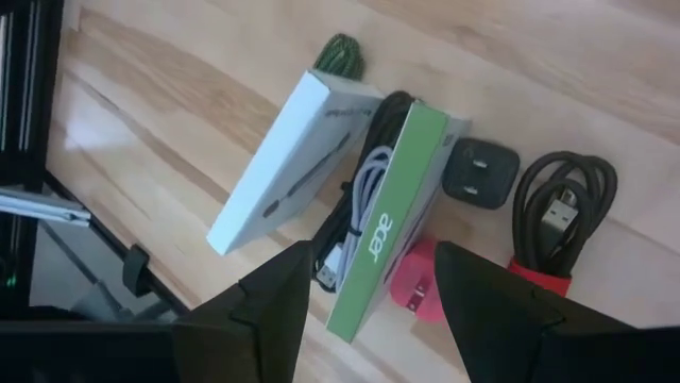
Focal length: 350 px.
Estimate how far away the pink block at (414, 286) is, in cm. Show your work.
Real size: about 3.8 cm
Opposite edges: (411, 247), (418, 317)
Size in the image = sqrt((418 - 411)^2 + (317 - 247)^2) = 70 px
Distance from the camera = focal length * real size / size in the image = 350 * 3.8 / 70 = 19.0 cm
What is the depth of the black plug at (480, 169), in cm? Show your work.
Real size: about 3.2 cm
Opposite edges: (469, 204), (490, 142)
Size in the image = sqrt((490 - 469)^2 + (204 - 142)^2) = 65 px
Distance from the camera = focal length * real size / size in the image = 350 * 3.2 / 65 = 17.2 cm
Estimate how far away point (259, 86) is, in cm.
27.1
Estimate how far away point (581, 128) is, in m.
0.181
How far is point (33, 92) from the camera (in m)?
0.403
